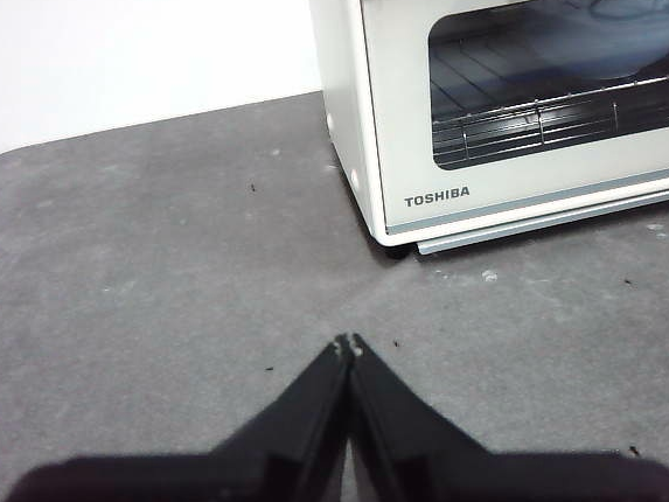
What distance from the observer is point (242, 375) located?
11.74 inches

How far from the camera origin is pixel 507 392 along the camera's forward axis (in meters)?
0.262

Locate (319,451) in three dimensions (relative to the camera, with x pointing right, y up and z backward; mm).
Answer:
(-2, -32, -85)

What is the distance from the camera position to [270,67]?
698 mm

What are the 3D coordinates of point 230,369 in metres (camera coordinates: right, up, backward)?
(-0.059, -0.067, -0.304)

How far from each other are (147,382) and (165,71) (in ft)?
1.607

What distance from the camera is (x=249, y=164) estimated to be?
0.547 meters

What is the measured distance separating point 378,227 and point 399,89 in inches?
3.50

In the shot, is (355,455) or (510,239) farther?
(510,239)

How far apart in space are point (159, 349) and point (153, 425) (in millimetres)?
58

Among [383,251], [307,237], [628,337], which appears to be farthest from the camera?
[307,237]

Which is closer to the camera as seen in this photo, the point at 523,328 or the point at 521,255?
the point at 523,328

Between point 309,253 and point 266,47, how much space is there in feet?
1.313

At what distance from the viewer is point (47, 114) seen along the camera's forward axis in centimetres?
67.2

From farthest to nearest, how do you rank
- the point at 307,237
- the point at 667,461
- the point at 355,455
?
the point at 307,237 > the point at 667,461 > the point at 355,455

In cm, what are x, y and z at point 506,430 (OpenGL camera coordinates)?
(7.9, -8.3, -24.5)

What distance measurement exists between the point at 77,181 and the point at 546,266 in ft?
1.565

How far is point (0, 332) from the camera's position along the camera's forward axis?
0.363 meters

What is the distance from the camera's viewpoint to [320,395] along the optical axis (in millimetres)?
97

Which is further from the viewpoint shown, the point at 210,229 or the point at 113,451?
the point at 210,229

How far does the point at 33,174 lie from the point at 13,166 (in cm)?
5.6

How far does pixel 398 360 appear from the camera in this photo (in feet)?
0.954

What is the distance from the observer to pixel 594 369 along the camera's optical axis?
0.266 m
